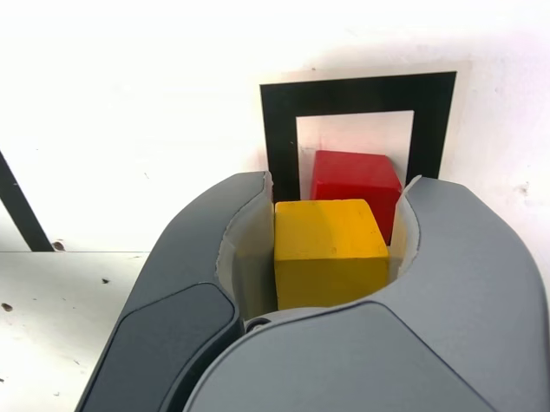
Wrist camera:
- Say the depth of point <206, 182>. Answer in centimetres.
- 20.9 centimetres.
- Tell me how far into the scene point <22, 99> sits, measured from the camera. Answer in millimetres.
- 192 millimetres.
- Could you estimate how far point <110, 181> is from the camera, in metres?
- 0.215 metres.
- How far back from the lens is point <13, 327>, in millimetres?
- 308 millimetres.
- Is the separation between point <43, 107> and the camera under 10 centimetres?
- No.
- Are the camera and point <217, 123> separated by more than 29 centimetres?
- No.
